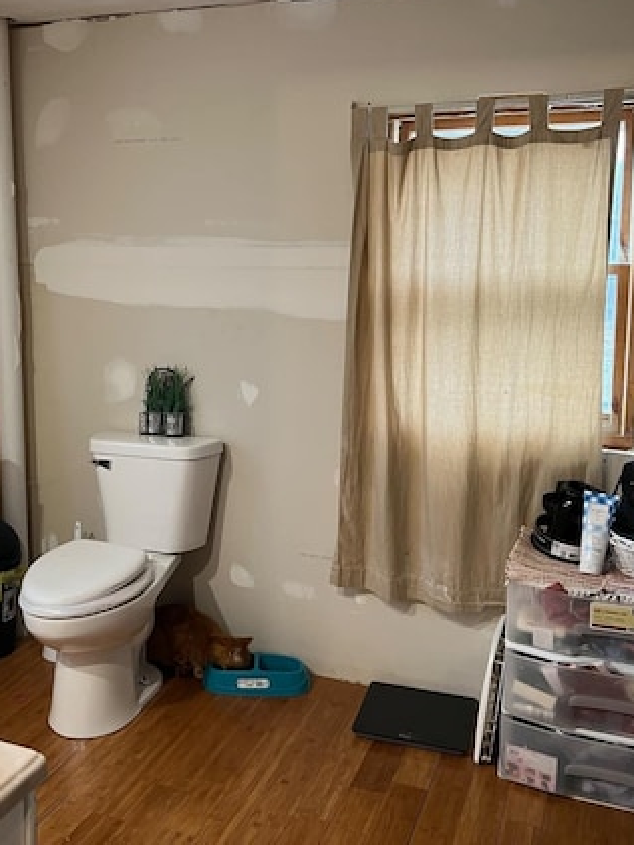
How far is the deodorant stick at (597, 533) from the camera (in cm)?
257.0
